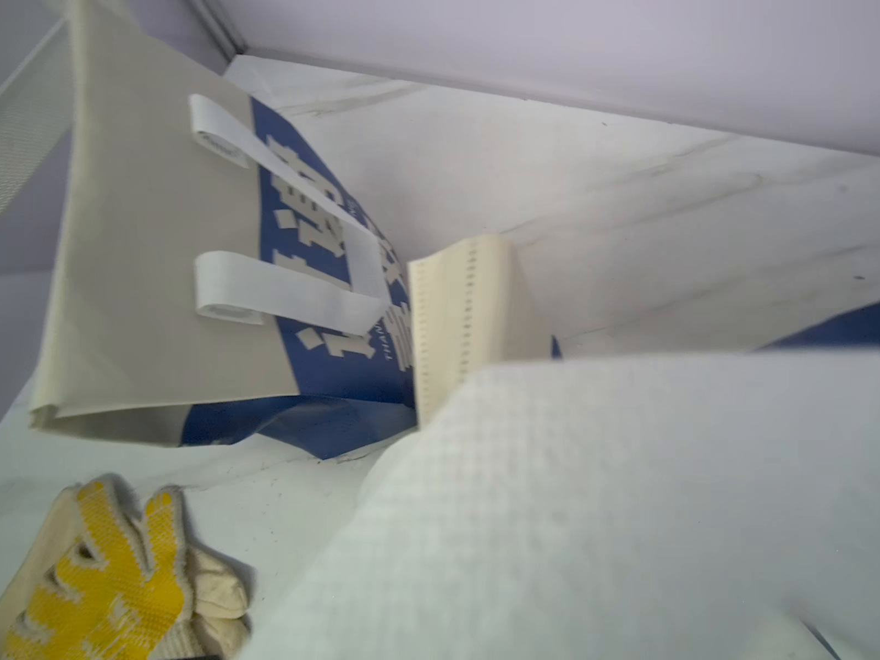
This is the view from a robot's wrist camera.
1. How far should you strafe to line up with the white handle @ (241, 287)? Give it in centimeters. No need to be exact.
left by 11 centimeters
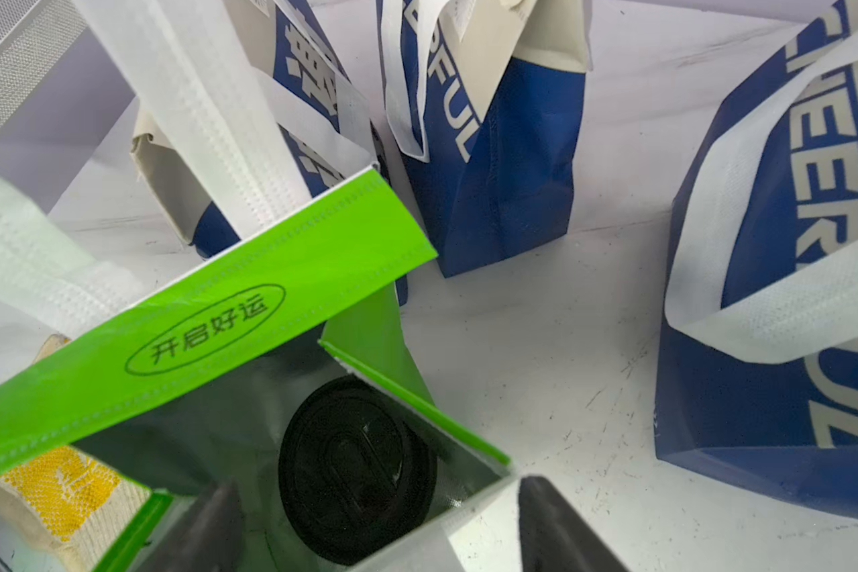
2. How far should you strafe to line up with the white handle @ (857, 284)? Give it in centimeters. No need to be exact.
right by 16 centimeters
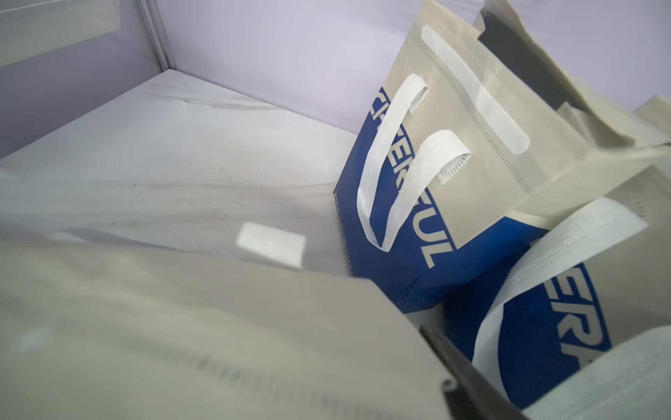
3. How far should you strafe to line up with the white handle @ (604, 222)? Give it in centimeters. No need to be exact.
right by 16 centimeters
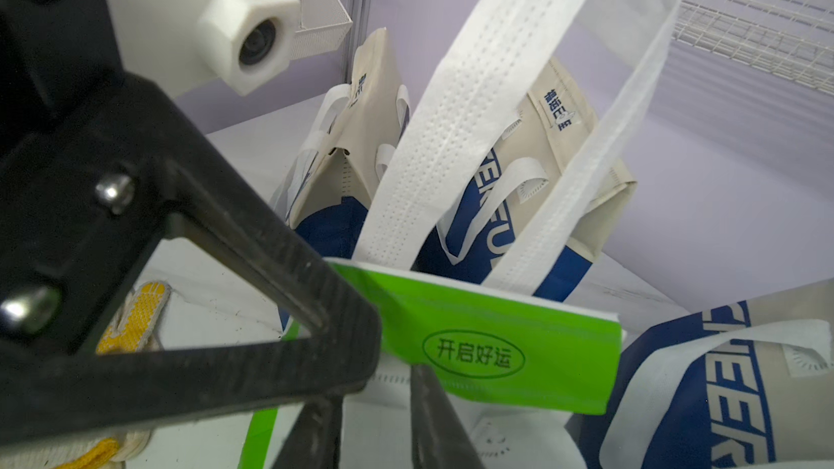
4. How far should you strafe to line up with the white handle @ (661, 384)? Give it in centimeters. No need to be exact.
right by 21 centimeters
